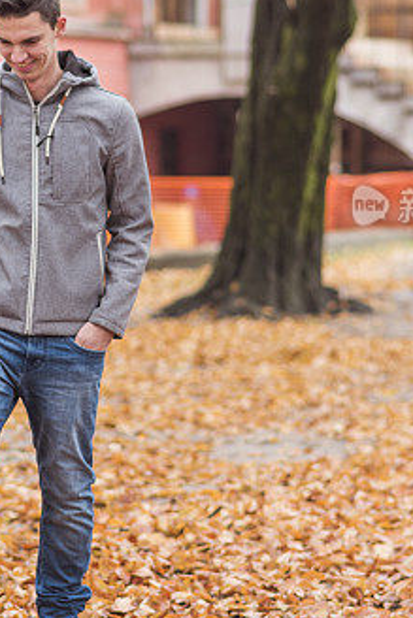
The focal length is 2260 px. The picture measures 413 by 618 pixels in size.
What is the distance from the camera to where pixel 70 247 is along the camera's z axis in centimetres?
601

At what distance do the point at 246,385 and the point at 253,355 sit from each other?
1562 mm

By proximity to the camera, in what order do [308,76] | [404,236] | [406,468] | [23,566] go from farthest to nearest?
1. [404,236]
2. [308,76]
3. [406,468]
4. [23,566]

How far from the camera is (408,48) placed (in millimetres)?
30218

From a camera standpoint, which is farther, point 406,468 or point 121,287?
point 406,468

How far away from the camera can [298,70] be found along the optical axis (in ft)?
57.3

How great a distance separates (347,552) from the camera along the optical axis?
8.39 metres

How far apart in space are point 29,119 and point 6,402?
30.1 inches

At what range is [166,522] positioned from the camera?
29.3ft

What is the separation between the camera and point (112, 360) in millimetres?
15490

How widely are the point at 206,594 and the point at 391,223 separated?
21.0 metres

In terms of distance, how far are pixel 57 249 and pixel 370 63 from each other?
78.7 ft

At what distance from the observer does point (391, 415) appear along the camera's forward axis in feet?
41.5

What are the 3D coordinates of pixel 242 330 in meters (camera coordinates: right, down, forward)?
(0.27, 0.16, 16.99)

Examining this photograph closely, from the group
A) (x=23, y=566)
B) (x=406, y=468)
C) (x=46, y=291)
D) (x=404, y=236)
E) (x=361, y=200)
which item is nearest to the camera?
(x=46, y=291)

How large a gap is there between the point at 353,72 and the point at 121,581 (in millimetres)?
22187

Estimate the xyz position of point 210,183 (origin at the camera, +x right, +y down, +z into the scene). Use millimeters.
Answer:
(48, -1586, 28531)

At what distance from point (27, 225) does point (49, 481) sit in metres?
0.74

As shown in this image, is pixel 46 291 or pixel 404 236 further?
pixel 404 236

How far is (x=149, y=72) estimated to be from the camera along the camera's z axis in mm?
29753

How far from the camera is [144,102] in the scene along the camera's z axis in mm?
29598

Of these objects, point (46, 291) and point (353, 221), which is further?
point (353, 221)

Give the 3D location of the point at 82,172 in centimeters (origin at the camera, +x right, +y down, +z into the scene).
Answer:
(-33, -36, 601)
